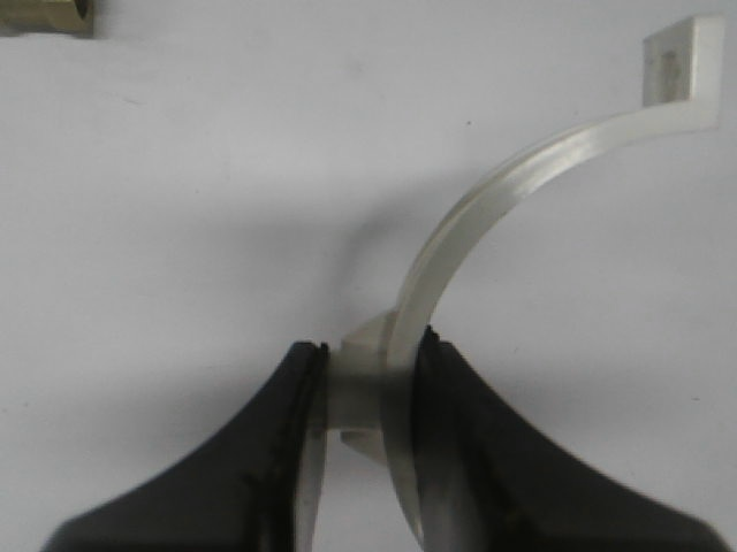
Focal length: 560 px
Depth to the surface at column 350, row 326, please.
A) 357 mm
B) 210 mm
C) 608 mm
B
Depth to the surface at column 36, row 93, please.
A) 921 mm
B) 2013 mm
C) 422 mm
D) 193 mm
D
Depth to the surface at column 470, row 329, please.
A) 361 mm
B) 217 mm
B
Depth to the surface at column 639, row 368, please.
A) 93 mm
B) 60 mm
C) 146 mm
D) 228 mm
D
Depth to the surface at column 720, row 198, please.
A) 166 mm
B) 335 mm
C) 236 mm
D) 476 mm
C
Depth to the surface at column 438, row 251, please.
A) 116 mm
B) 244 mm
A
